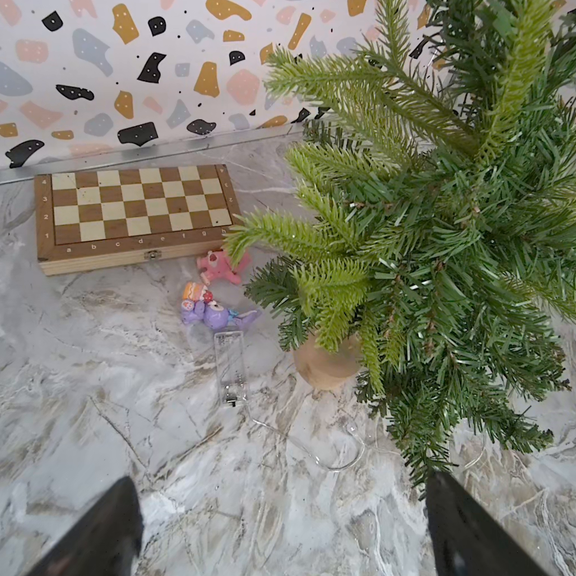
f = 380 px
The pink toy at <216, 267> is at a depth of 0.47 m.
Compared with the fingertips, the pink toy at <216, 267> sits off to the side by 0.09 m left.
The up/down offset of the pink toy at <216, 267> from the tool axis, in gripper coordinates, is 0.11 m down.
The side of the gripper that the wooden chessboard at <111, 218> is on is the left.
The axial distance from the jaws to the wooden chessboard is 0.37 m.
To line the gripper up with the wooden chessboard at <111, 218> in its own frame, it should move 0.21 m left and 0.05 m down.
